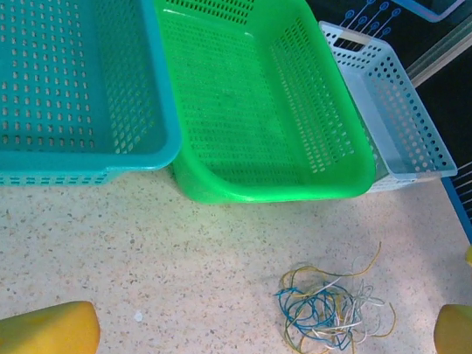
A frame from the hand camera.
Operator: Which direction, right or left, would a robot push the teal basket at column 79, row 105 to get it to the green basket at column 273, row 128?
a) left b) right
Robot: b
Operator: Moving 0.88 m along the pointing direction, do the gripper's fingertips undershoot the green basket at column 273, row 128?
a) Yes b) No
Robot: b
